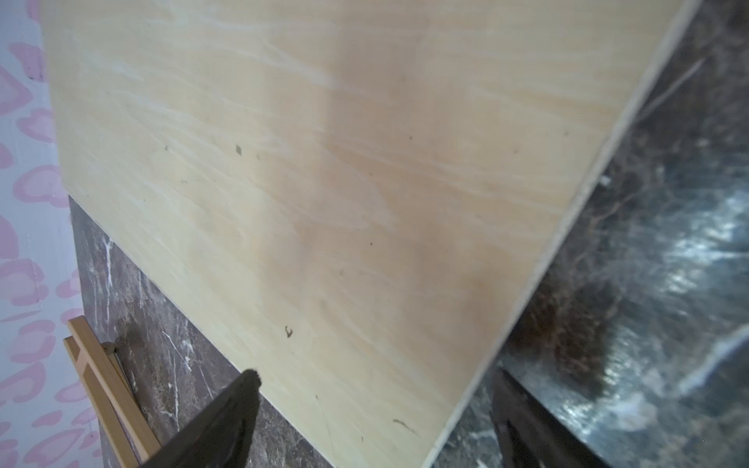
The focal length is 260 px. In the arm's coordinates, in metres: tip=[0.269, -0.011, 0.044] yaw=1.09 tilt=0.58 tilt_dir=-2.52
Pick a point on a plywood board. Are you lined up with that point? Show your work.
Plywood board: pixel (334, 164)
Going straight down, the gripper lands at: (407, 339)
Offset right in the image ≈ -0.037 m
Offset up in the image ≈ 0.074 m
Image right, in the arm's axes = (cos(yaw), sin(yaw)) = (cos(1.09), sin(1.09)) = (0.462, 0.887)
Image up, in the arm's axes = (-sin(yaw), cos(yaw)) = (-0.887, 0.462)
Move = offset right × image right + offset up × image up = -0.037 × (0.462, 0.887) + 0.074 × (-0.887, 0.462) = (-0.083, 0.001) m
Target = tip + move = (0.269, -0.011) + (-0.083, 0.001) = (0.186, -0.010) m
Length of the move = √((-0.083)² + 0.001²) = 0.083 m
Lined up (within 0.02 m)? 0.083 ≥ 0.02, so no
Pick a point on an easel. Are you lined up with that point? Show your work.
Easel: pixel (94, 359)
Going straight down, the gripper lands at: (407, 339)
Offset right in the image ≈ -0.397 m
Offset up in the image ≈ -0.138 m
Image right, in the arm's axes = (cos(yaw), sin(yaw)) = (cos(1.09), sin(1.09)) = (0.462, 0.887)
Image up, in the arm's axes = (-sin(yaw), cos(yaw)) = (-0.887, 0.462)
Move = offset right × image right + offset up × image up = -0.397 × (0.462, 0.887) + (-0.138) × (-0.887, 0.462) = (-0.061, -0.416) m
Target = tip + move = (0.269, -0.011) + (-0.061, -0.416) = (0.208, -0.427) m
Length of the move = √((-0.061)² + (-0.416)²) = 0.420 m
Lined up (within 0.02 m)? 0.420 ≥ 0.02, so no
